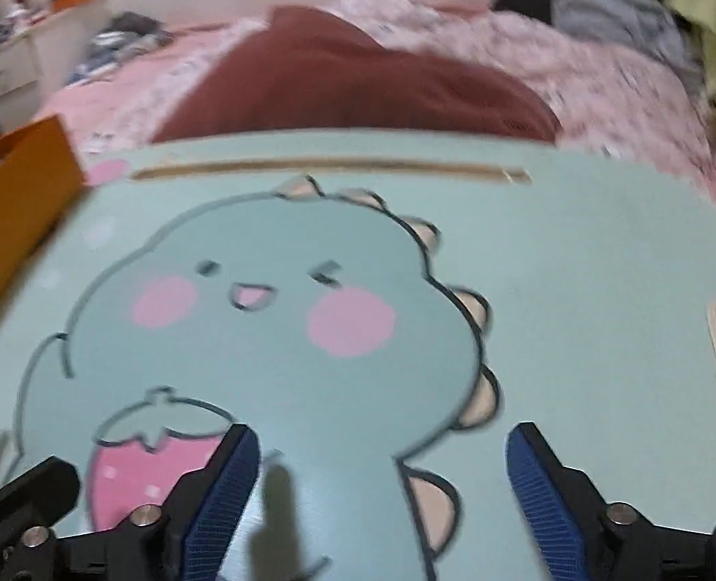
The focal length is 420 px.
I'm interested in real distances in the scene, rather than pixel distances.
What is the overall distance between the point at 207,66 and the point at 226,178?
500 mm

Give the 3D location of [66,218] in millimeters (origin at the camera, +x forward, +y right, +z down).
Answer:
(249, -214, -57)

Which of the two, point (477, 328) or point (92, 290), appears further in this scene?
point (92, 290)

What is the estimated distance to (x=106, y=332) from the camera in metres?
0.170

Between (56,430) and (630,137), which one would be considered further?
(630,137)

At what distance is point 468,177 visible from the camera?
0.233 m

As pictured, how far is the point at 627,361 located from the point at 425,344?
0.084 metres

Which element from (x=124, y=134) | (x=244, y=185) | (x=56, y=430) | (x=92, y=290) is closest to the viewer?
(x=56, y=430)

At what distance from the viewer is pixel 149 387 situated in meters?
0.149

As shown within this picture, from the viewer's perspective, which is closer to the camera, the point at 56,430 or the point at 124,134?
the point at 56,430

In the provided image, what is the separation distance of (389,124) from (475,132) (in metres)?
0.061

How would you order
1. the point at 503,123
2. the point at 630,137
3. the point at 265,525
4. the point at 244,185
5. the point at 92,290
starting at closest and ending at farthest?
the point at 265,525 → the point at 92,290 → the point at 244,185 → the point at 503,123 → the point at 630,137

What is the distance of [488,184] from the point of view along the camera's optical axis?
228 mm

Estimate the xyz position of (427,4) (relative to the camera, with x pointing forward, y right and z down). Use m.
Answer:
(0.921, 0.172, -0.774)

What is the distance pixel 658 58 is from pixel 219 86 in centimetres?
92.9

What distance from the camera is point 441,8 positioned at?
0.979 meters

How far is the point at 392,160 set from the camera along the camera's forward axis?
0.819 ft

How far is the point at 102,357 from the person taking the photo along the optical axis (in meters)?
0.160

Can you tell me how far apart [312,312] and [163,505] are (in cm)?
10.6

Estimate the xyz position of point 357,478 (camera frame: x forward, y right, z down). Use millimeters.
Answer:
(121, -1, 58)

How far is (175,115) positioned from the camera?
328 mm

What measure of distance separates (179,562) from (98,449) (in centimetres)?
9.8

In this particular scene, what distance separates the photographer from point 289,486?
4.73 inches
